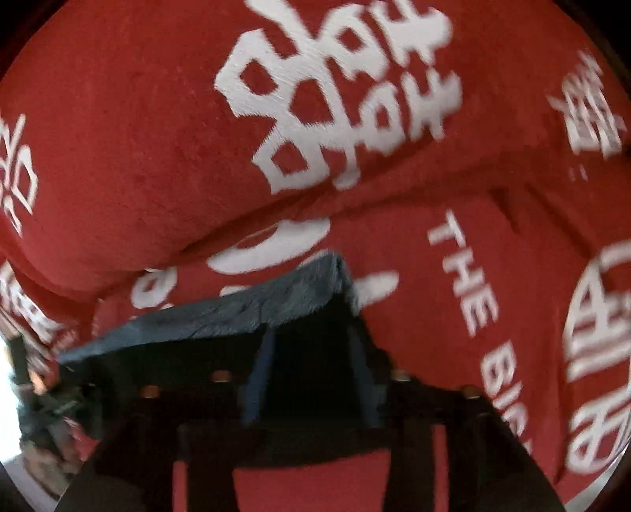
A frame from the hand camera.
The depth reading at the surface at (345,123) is 14.7 centimetres.
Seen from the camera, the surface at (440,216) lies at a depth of 19.4 centimetres.
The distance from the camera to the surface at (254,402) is 7.3 centimetres.
